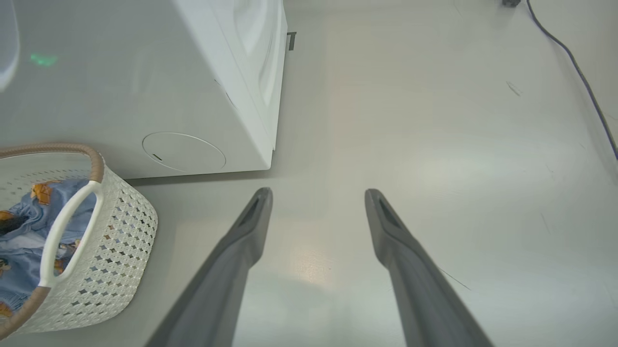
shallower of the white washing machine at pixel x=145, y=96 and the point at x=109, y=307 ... white washing machine at pixel x=145, y=96
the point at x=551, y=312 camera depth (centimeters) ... 26
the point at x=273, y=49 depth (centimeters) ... 47
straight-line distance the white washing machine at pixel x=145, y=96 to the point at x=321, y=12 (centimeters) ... 65
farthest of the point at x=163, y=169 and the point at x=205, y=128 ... point at x=163, y=169
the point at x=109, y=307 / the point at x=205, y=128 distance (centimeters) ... 26
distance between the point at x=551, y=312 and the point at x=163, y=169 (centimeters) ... 57
